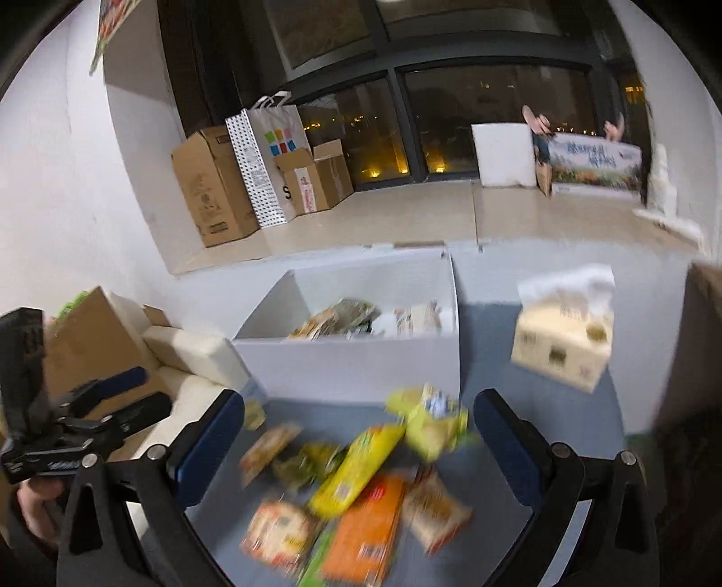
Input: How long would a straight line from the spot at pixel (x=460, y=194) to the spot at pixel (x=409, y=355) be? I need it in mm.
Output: 537
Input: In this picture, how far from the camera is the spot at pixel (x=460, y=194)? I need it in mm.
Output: 634
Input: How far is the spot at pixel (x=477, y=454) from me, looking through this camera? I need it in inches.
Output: 10.1
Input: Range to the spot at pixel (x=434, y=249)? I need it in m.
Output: 0.420
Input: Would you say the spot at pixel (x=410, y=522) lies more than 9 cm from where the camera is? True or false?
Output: true
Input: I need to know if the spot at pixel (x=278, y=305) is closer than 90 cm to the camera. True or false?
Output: true
